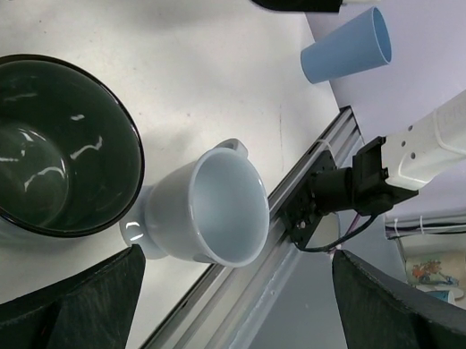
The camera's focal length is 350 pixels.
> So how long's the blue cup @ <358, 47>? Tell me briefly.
14.4 cm, roughly.
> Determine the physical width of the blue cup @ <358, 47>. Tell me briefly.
7.1 cm wide.
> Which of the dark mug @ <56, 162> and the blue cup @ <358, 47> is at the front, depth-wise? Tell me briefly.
The dark mug is the nearer one.
